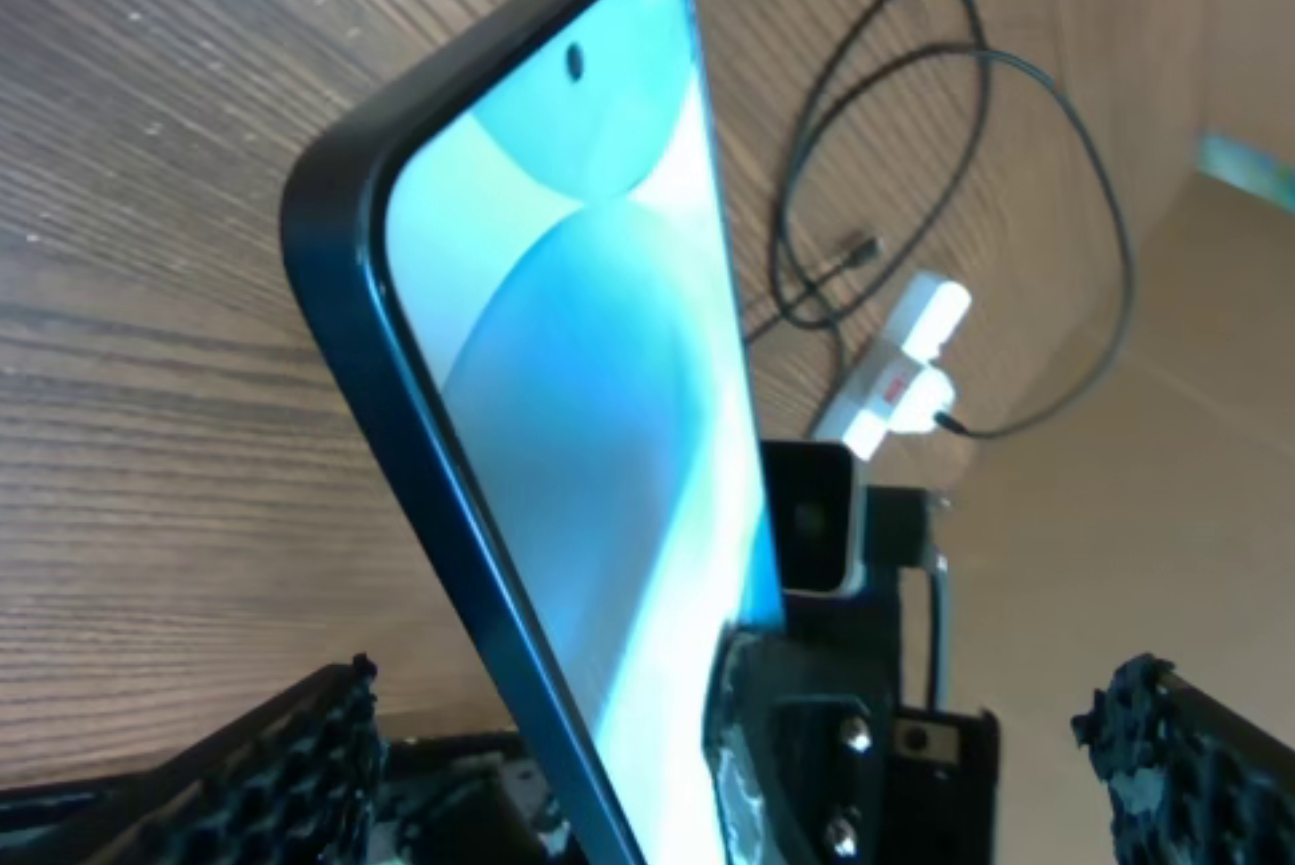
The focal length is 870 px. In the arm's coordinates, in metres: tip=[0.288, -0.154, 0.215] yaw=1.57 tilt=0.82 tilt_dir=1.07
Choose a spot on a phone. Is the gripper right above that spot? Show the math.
Phone: pixel (507, 247)
Spot straight below the gripper: (624, 627)
Gap right in the image ~ 0.001 m
Gap up in the image ~ 0.047 m
Image right, in the arm's axes = (cos(yaw), sin(yaw)) = (cos(1.57), sin(1.57)) = (0.001, 1.000)
Image up, in the arm's axes = (-sin(yaw), cos(yaw)) = (-1.000, 0.001)
Move = gap right * image right + gap up * image up = 0.001 * (0.001, 1.000) + 0.047 * (-1.000, 0.001) = (-0.047, 0.001) m
Goal = tip + move = (0.288, -0.154) + (-0.047, 0.001) = (0.241, -0.153) m
Distance to move = sqrt((-0.047)**2 + 0.001**2) = 0.047 m
Lined up (within 0.02 m)? 0.047 >= 0.02, so no
